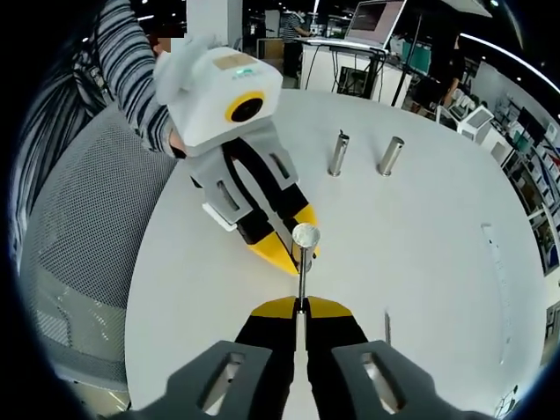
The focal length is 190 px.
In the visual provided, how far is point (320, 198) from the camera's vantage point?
229 mm

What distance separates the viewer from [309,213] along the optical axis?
0.536ft

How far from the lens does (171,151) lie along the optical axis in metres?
0.14

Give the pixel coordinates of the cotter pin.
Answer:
(302, 279)

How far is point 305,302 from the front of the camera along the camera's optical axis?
105mm

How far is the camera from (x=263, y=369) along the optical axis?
0.04 m

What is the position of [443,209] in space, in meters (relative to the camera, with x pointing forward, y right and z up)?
(0.223, 0.271, 0.004)

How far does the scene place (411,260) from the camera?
178 mm

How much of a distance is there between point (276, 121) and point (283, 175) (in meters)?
0.23

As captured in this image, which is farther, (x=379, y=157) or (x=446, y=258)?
(x=379, y=157)

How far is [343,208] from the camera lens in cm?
22.1

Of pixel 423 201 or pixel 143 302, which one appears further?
pixel 423 201

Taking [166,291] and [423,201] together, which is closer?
[166,291]

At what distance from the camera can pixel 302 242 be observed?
0.408 ft

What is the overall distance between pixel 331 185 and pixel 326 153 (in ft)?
0.23

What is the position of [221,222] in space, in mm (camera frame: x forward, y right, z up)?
(136, -44, -9)

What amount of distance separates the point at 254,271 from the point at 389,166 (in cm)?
24.0

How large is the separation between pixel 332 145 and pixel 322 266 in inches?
8.17
